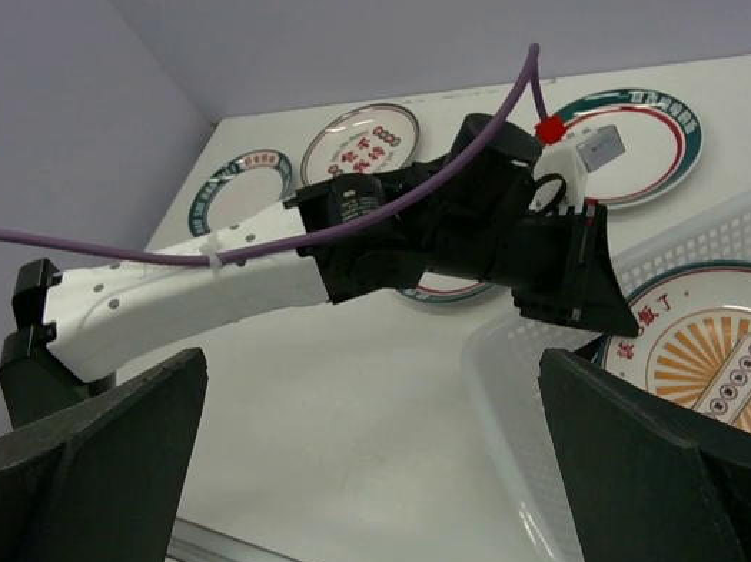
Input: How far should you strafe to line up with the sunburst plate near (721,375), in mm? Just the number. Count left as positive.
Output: -276
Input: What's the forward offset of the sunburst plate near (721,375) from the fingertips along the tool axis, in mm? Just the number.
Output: 152
